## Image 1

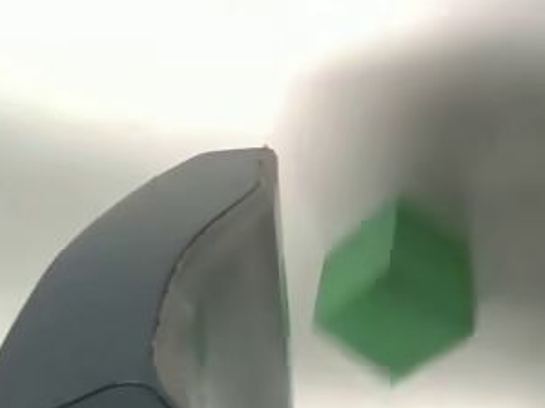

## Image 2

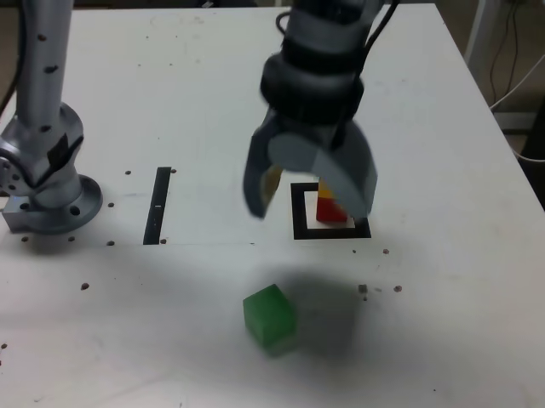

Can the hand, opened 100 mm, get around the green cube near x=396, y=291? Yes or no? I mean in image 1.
Yes.
